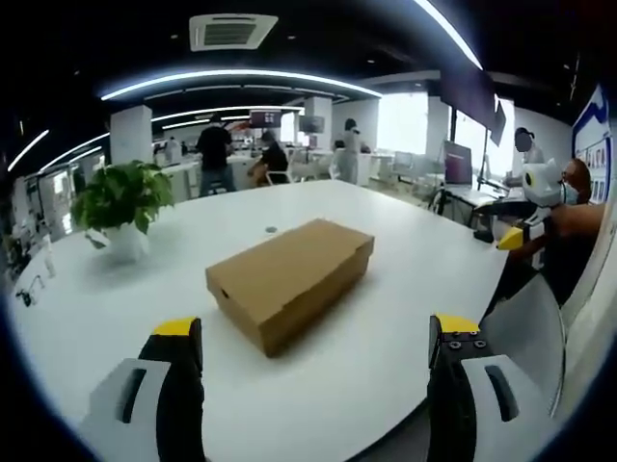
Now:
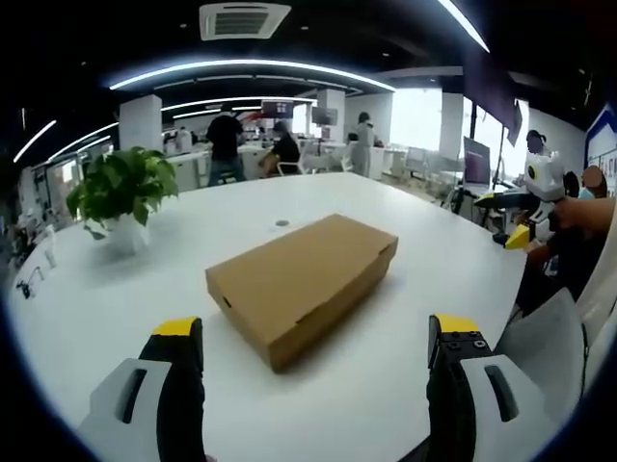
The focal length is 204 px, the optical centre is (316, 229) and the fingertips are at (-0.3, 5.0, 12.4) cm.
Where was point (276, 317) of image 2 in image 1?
[267, 303]
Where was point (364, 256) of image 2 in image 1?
[343, 252]
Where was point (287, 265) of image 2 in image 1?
[275, 262]
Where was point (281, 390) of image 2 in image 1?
[274, 372]
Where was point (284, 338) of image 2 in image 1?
[274, 320]
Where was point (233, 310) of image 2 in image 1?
[230, 300]
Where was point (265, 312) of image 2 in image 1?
[257, 299]
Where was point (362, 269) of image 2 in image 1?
[339, 263]
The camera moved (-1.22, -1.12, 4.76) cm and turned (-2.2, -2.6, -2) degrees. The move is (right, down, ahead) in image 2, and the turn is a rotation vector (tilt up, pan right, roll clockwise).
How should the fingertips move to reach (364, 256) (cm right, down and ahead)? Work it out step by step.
In image 1: (343, 252)
Lens distortion: too large to triangulate
Depth: about 30.7 cm
Right of the camera: about 7.5 cm
Down from the camera: about 4.2 cm
From the fingertips = (right, down, depth) - fingertips = (7.5, 4.2, 30.7) - (-0.3, 5.0, 12.4) = (7.8, -0.8, 18.3) cm
Between the fingers? no
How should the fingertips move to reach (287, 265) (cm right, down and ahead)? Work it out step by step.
In image 1: (275, 262)
Lens distortion: small
With the camera's turn undone = (275, 262) rotated by (2.2, 2.6, 2) degrees = (284, 253)
Disparity in y = 253 - 265 = -12 px
Pixels from centre = 253 - 229 = 24 px
Depth = (focal length * move down - pixels from centre * move ahead) / disparity = (204 * (-1.12) - 24 * 4.76) / (-12) = (-228.48 - 114.24) / (-12) = -342.72 / (-12) = 28.6 cm
Right of the camera = (x - centre x) * depth / focal length = (287 - 316) * 28.6 / 204 = -4.1 cm
Down from the camera = (y - centre y) * depth / focal length = (265 - 229) * 28.6 / 204 = 5.0 cm
From the fingertips = (right, down, depth) - fingertips = (-4.1, 5.0, 28.6) - (-0.3, 5.0, 12.4) = (-3.8, 0.0, 16.2) cm
Between the fingers? no
